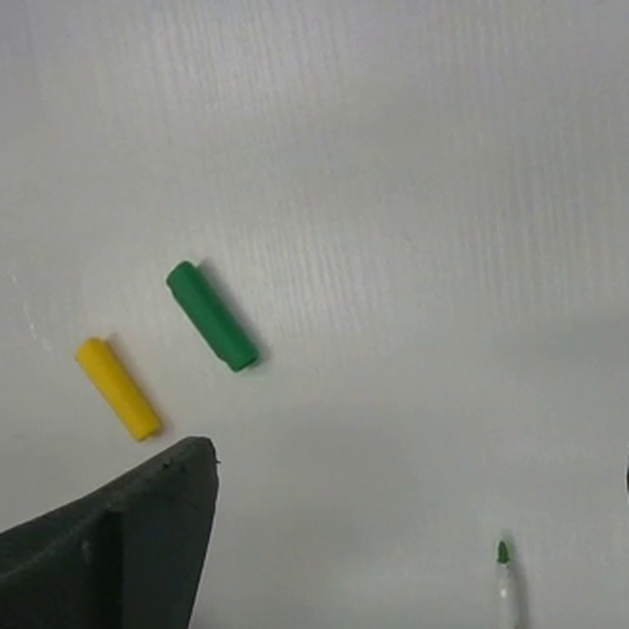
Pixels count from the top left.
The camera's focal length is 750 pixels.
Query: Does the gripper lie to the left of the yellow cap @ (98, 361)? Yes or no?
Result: no
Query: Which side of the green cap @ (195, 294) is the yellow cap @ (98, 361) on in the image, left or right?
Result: left
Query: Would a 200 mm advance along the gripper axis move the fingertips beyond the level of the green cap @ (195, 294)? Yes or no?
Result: yes
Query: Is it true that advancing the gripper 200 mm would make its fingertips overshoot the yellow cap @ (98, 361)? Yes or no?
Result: yes
